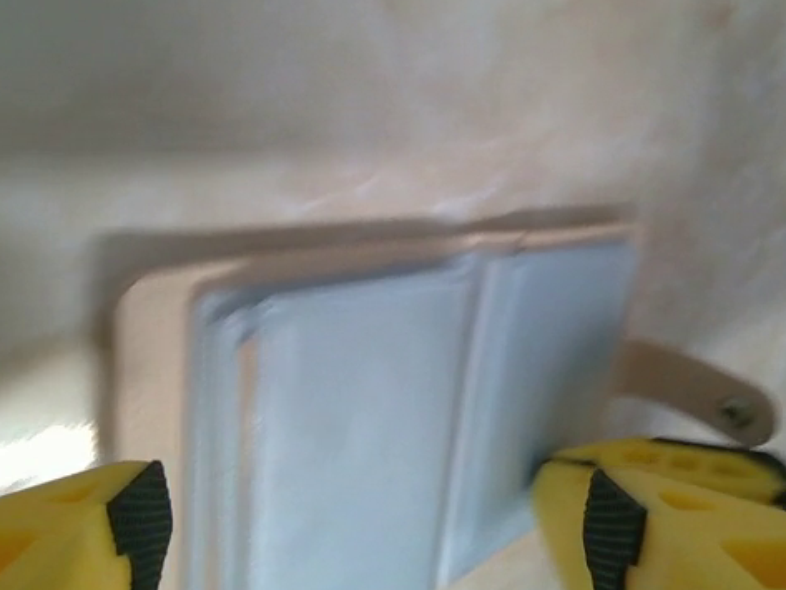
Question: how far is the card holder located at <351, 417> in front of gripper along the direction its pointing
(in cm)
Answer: ~5.3 cm.

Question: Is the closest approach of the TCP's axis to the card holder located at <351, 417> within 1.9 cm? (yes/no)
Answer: No.

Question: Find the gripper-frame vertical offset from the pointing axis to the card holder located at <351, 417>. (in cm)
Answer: 3.0 cm down.

